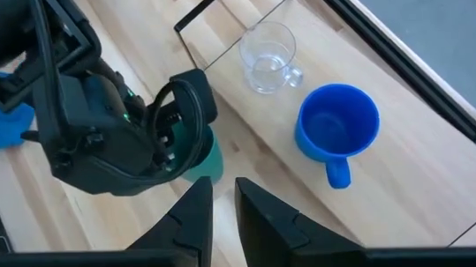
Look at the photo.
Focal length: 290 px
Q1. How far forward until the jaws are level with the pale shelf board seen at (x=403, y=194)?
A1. Around 23.4 centimeters.

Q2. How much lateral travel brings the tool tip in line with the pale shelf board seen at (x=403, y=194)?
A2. Right 25.6 centimeters.

